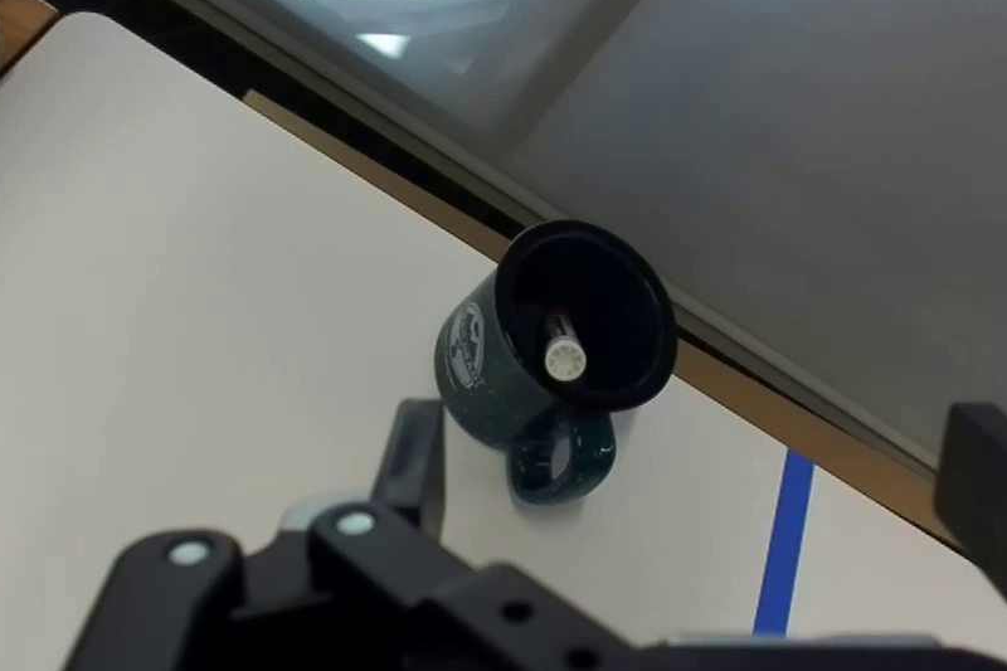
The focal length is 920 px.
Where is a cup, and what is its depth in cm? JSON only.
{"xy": [555, 341], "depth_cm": 42.2}
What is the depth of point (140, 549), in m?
0.11
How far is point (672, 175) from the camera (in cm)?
141.6
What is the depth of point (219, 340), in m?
0.46
